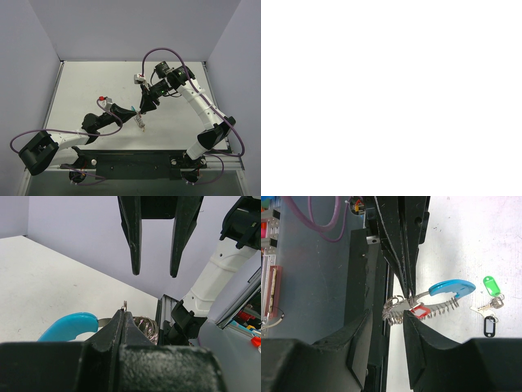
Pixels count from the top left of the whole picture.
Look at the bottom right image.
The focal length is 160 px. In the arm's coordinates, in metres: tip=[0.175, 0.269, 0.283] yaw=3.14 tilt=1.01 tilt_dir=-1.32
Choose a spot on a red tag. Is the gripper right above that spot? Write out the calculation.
Red tag: at (419, 311)
Spot straight below the gripper: (429, 310)
Offset right in the picture ~ 0.018 m (measured in the arm's xy plane; from this camera angle, the point appears left of the landing spot)
Offset up in the picture ~ 0.001 m
Picture right, in the arm's axes = (cos(yaw), sin(yaw)) = (cos(3.14), sin(3.14)) = (-1.000, 0.002)
Picture up, in the arm's axes = (-sin(yaw), cos(yaw)) = (-0.002, -1.000)
Move = offset right * picture right + offset up * picture up = 0.018 * (-1.000, 0.002) + 0.001 * (-0.002, -1.000) = (-0.018, -0.001) m
Goal = tip + move = (0.175, 0.269) + (-0.018, -0.001) = (0.157, 0.268) m
Distance to move = sqrt((-0.018)**2 + (-0.001)**2) = 0.018 m
Lined up (within 0.02 m)? 0.018 < 0.02, so yes
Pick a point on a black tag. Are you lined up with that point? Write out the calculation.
Black tag: at (490, 325)
Spot straight below the gripper: (429, 310)
Offset right in the picture ~ 0.136 m
Offset up in the picture ~ -0.034 m
Picture right, in the arm's axes = (cos(yaw), sin(yaw)) = (cos(3.14), sin(3.14)) = (-1.000, 0.002)
Picture up, in the arm's axes = (-sin(yaw), cos(yaw)) = (-0.002, -1.000)
Move = offset right * picture right + offset up * picture up = 0.136 * (-1.000, 0.002) + (-0.034) * (-0.002, -1.000) = (-0.136, 0.034) m
Goal = tip + move = (0.175, 0.269) + (-0.136, 0.034) = (0.039, 0.303) m
Distance to move = sqrt((-0.136)**2 + 0.034**2) = 0.140 m
Lined up (within 0.02 m)? 0.140 >= 0.02, so no
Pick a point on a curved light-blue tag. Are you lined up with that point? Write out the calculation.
Curved light-blue tag: at (452, 288)
Spot straight below the gripper: (429, 310)
Offset right in the picture ~ 0.058 m
Offset up in the picture ~ 0.029 m
Picture right, in the arm's axes = (cos(yaw), sin(yaw)) = (cos(3.14), sin(3.14)) = (-1.000, 0.002)
Picture up, in the arm's axes = (-sin(yaw), cos(yaw)) = (-0.002, -1.000)
Move = offset right * picture right + offset up * picture up = 0.058 * (-1.000, 0.002) + 0.029 * (-0.002, -1.000) = (-0.058, -0.029) m
Goal = tip + move = (0.175, 0.269) + (-0.058, -0.029) = (0.117, 0.240) m
Distance to move = sqrt((-0.058)**2 + (-0.029)**2) = 0.065 m
Lined up (within 0.02 m)? 0.065 >= 0.02, so no
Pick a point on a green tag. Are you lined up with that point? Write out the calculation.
Green tag: at (492, 285)
Spot straight below the gripper: (429, 310)
Offset right in the picture ~ 0.144 m
Offset up in the picture ~ 0.056 m
Picture right, in the arm's axes = (cos(yaw), sin(yaw)) = (cos(3.14), sin(3.14)) = (-1.000, 0.002)
Picture up, in the arm's axes = (-sin(yaw), cos(yaw)) = (-0.002, -1.000)
Move = offset right * picture right + offset up * picture up = 0.144 * (-1.000, 0.002) + 0.056 * (-0.002, -1.000) = (-0.144, -0.056) m
Goal = tip + move = (0.175, 0.269) + (-0.144, -0.056) = (0.031, 0.213) m
Distance to move = sqrt((-0.144)**2 + (-0.056)**2) = 0.155 m
Lined up (within 0.02 m)? 0.155 >= 0.02, so no
